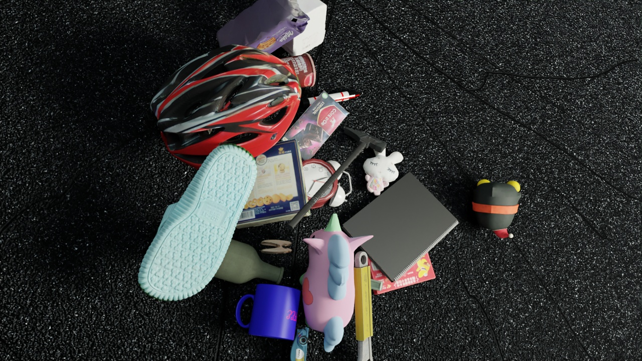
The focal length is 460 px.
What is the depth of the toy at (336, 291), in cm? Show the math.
Opposite edges: (337, 214), (310, 328)
True span ≈ 20.3 cm
Span in pixels = √((337 − 310)² + (328 − 214)²) = 117 px
Depth = focal length × true span ÷ span in pixels = 460 × 20.3 ÷ 117 = 79.8 cm
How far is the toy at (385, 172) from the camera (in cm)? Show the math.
Opposite edges: (375, 150), (375, 195)
True span ≈ 9.6 cm
Span in pixels = 195 − 150 = 45 px
Depth = focal length × true span ÷ span in pixels = 460 × 9.6 ÷ 45 = 98.1 cm
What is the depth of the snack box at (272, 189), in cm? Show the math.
Opposite edges: (277, 142), (277, 221)
True span ≈ 14.9 cm
Span in pixels = 221 − 142 = 79 px
Depth = focal length × true span ÷ span in pixels = 460 × 14.9 ÷ 79 = 86.8 cm
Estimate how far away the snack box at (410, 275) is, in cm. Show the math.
Opposite edges: (371, 277), (433, 268)
True span ≈ 12.5 cm
Span in pixels = √((433 − 371)² + (277 − 268)²) = 63 px
Depth = focal length × true span ÷ span in pixels = 460 × 12.5 ÷ 63 = 91.3 cm
